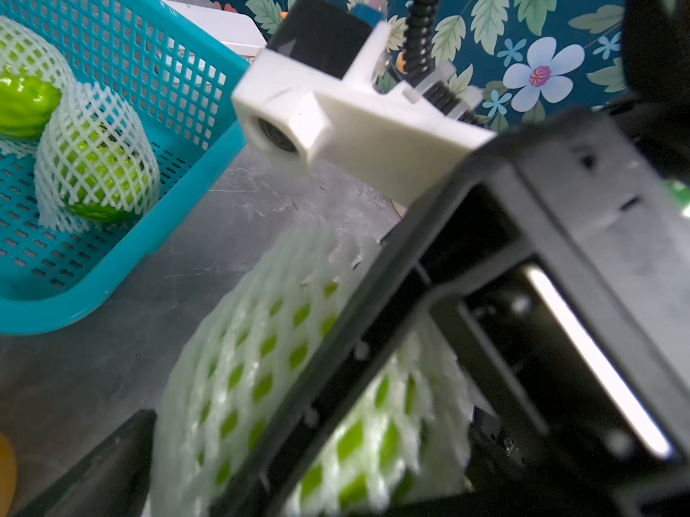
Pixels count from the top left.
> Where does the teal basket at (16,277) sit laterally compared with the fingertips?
left: 21.0 cm
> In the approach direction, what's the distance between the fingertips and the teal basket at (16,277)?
12.2 cm
